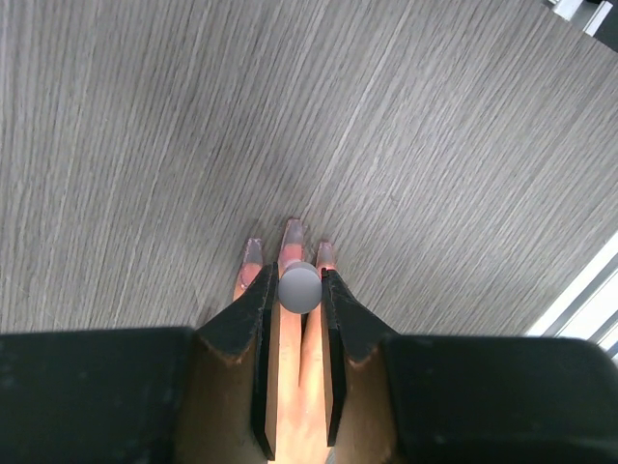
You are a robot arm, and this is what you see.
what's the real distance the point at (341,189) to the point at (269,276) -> Close to 6.6 cm.
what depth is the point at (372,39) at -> The depth is 15.1 cm.
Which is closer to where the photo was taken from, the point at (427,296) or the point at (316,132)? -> I'd say the point at (316,132).
